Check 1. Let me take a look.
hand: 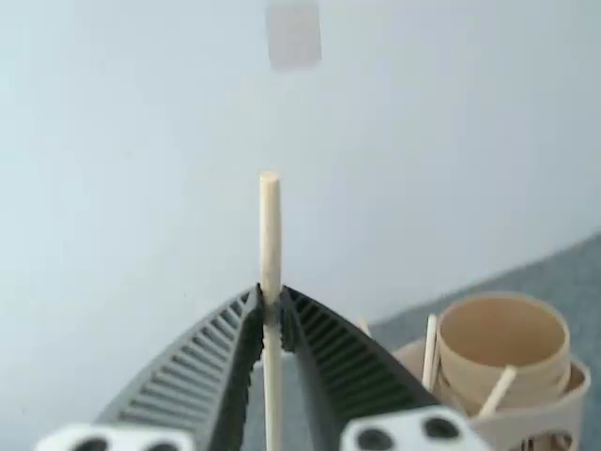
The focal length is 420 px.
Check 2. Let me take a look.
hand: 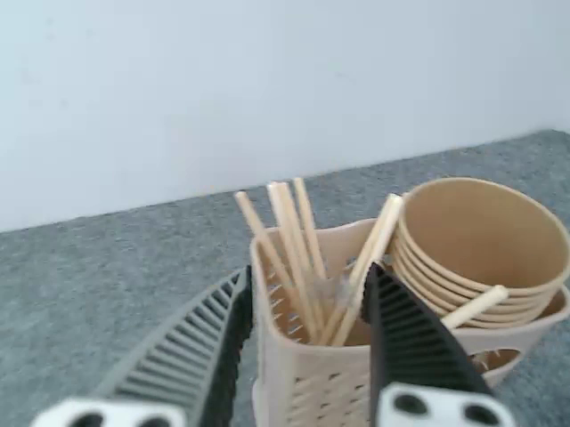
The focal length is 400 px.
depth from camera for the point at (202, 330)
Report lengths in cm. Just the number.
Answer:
9.9
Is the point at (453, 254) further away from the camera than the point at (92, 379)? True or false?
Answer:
false
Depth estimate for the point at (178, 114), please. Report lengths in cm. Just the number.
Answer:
38.4
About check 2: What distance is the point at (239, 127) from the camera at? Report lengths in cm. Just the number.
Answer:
41.9
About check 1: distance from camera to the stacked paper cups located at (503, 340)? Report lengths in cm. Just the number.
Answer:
30.5
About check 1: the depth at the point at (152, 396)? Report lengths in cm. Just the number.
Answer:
8.5
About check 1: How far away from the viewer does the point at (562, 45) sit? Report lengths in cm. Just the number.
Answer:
54.2
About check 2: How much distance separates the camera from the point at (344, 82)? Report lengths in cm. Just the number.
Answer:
43.1
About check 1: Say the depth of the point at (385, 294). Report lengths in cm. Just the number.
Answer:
58.5
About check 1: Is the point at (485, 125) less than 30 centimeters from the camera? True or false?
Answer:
false
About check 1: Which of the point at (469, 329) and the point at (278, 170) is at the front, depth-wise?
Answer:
point at (469, 329)
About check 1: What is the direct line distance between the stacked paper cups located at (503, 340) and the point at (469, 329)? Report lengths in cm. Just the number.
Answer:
2.5
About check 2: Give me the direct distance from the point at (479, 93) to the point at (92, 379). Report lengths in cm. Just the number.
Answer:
53.4
